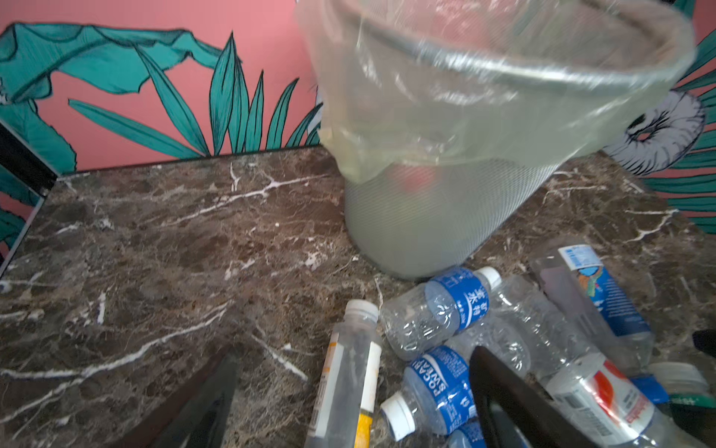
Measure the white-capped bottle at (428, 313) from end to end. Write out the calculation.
Physical size: about 16.7 cm
Opposite edges: (386, 338), (499, 274)
Apparent size = sqrt((499 - 386)^2 + (338 - 274)^2) = 130 px
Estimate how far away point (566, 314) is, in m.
0.332
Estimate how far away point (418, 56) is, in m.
0.141
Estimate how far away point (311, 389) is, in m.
0.279
